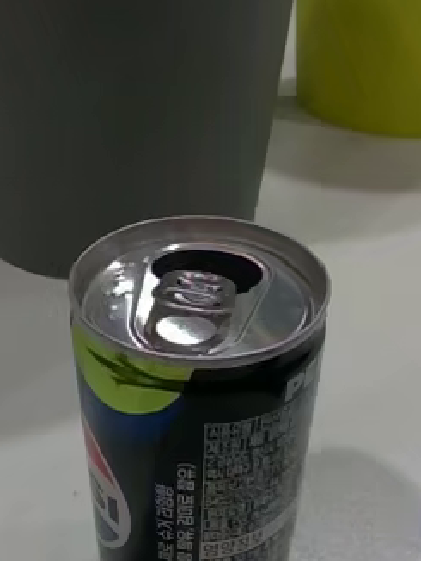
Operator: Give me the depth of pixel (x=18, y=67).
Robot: 0.267 m
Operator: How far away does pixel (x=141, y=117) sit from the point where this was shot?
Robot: 0.280 m
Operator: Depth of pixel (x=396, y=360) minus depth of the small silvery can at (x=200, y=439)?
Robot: 0.155 m
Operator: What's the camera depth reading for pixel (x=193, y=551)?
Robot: 0.145 m
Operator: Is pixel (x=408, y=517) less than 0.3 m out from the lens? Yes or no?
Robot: yes
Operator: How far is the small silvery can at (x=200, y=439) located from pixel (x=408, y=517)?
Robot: 0.121 m
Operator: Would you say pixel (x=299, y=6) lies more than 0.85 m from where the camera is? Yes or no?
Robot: no
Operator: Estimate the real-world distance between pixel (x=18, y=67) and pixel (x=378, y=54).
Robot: 0.273 m
